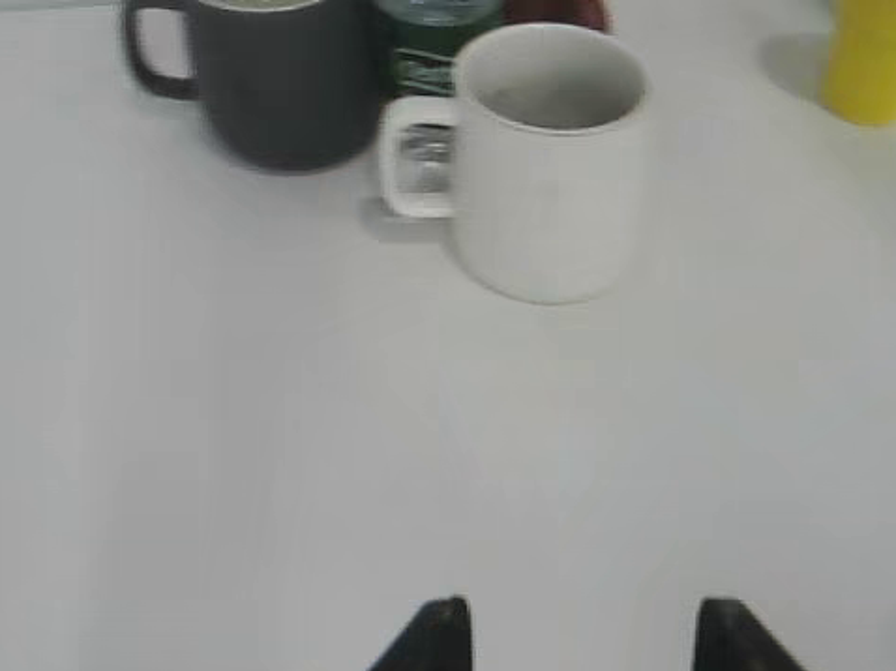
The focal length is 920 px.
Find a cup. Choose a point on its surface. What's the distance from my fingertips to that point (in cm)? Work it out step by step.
Where the fingertips would meet: at (576, 661), depth ≈ 12.0 cm
Cup: at (548, 113), depth ≈ 42.3 cm
Ahead = object depth − fingertip depth = 42.3 − 12.0 = 30.3 cm
Right of the fingertips ≈ -0.7 cm
Down from the fingertips ≈ -17.1 cm
Straight-line distance = √(ahead² + right² + down²) = √(30.3² + (-0.7)² + (-17.1)²) = 34.8 cm
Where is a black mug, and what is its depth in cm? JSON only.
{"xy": [282, 79], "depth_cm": 42.0}
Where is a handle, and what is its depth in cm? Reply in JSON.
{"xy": [411, 111], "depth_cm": 37.8}
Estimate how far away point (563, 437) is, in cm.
36.5
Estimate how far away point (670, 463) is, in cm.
36.0
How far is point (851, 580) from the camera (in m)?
0.331
